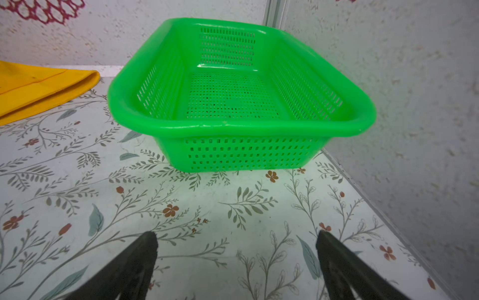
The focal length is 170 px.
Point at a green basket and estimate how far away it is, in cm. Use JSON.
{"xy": [237, 98], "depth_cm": 34.6}
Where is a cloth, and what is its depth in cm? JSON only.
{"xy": [42, 82], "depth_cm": 29.0}
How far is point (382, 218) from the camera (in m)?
0.197
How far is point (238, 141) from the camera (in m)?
0.163
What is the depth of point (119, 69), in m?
0.399
